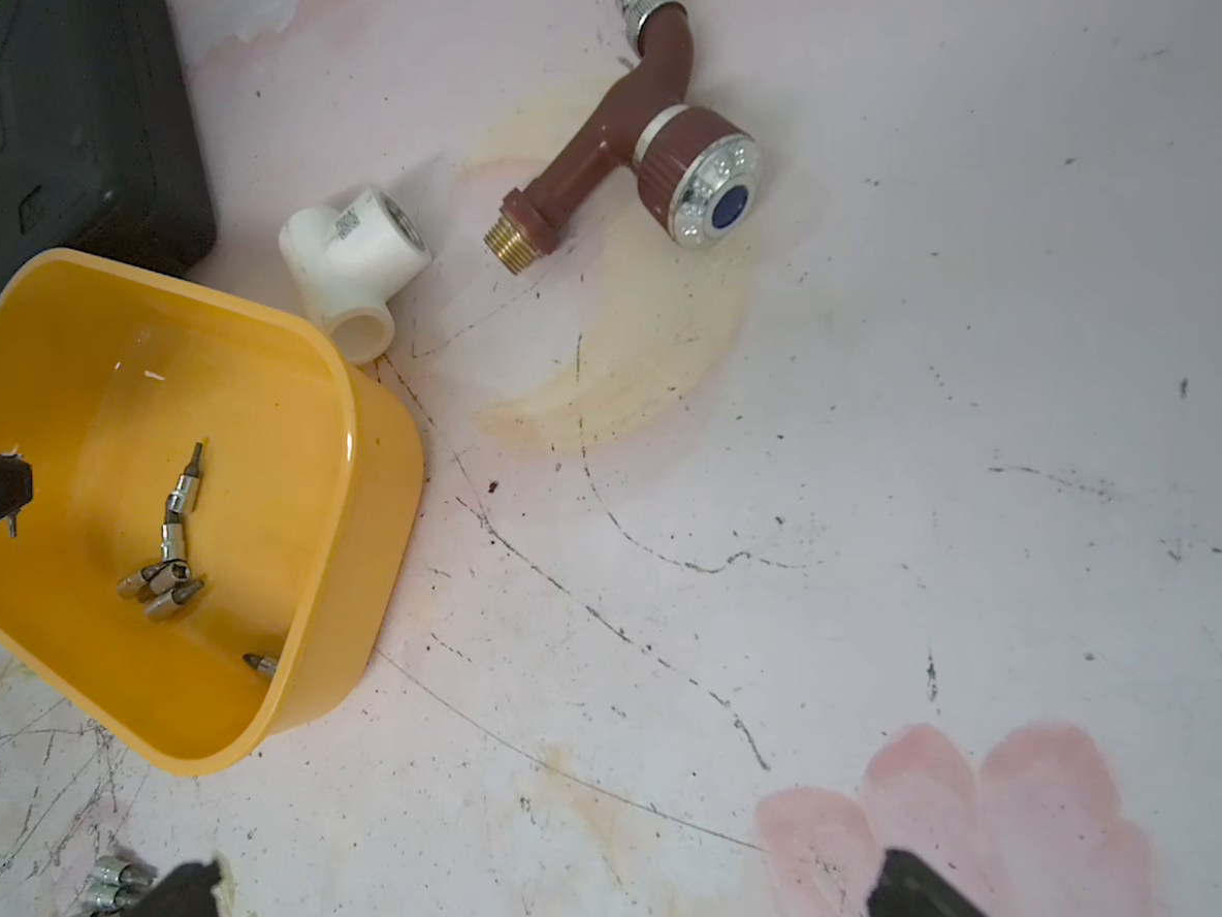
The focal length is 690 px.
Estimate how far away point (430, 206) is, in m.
0.318
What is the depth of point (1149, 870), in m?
0.188
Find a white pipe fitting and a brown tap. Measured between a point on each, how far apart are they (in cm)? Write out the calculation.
White pipe fitting: pixel (356, 251), depth ≈ 28.7 cm
Brown tap: pixel (686, 153), depth ≈ 22.9 cm
Gap in the image plane ≈ 12.5 cm
Depth gap = 28.7 - 22.9 = 5.8 cm
Distance = sqrt(gap in the image plane^2 + depth gap^2) = sqrt(12.5^2 + 5.8^2) = 13.8 cm
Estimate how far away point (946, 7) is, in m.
0.237
